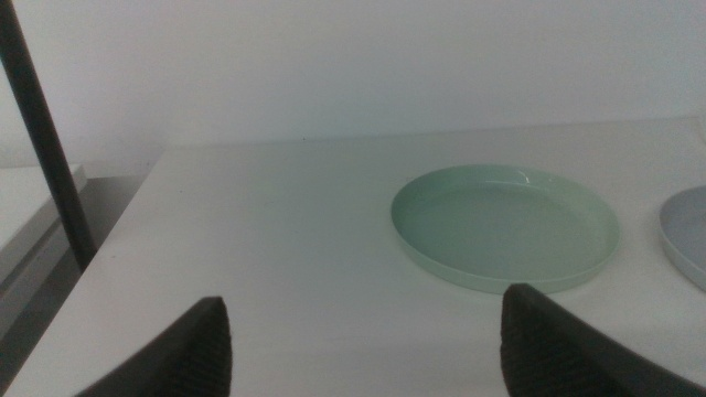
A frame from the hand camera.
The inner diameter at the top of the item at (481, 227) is 177 mm.
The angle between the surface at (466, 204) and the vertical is 89°.
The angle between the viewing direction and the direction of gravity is 61°.
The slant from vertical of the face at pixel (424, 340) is 90°.
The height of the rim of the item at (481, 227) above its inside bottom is 15 mm.
